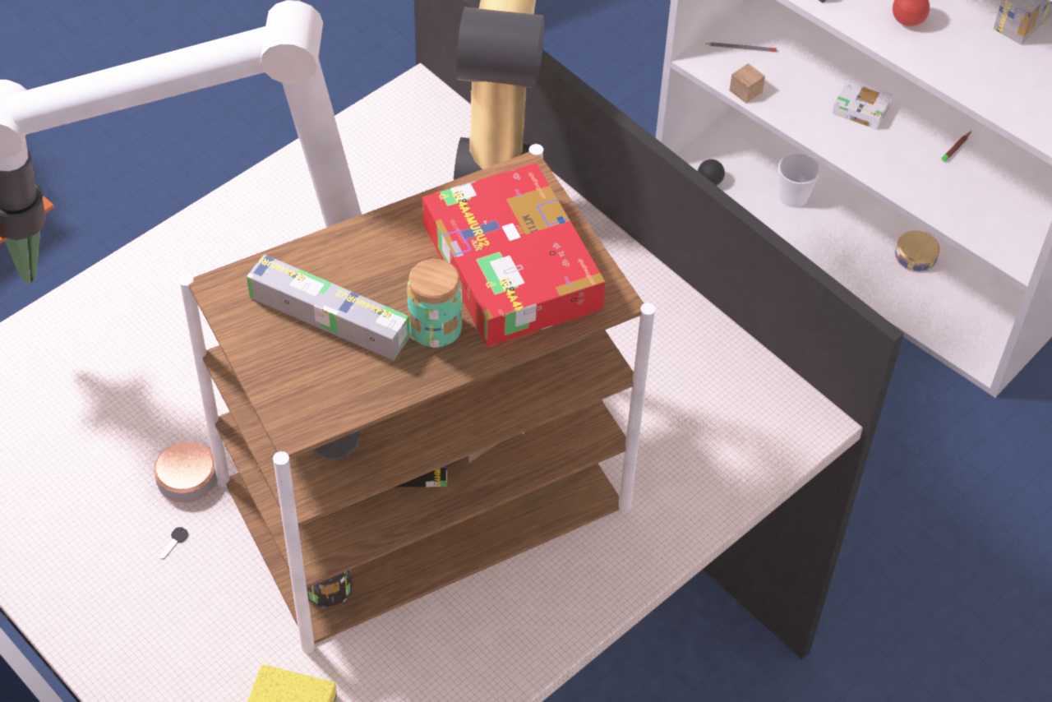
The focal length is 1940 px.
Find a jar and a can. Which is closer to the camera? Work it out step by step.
Jar: pixel (435, 302), depth ≈ 223.7 cm
Can: pixel (185, 472), depth ≈ 269.1 cm
Depths: 223.7 < 269.1
Closer to the camera: jar
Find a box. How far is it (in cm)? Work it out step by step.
Pixel: (329, 307)
Endpoints: (250, 272), (407, 340)
Size in the image = sqrt((407 - 250)^2 + (340 - 272)^2) = 171 px
Real size ≈ 20.7 cm
Depth = focal length * real size / size in the image = 1940 * 20.7 / 171 = 234.8 cm
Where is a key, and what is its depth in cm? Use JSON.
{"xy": [176, 538], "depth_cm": 266.4}
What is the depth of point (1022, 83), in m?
3.315
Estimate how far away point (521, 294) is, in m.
2.290
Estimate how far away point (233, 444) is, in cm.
257.5
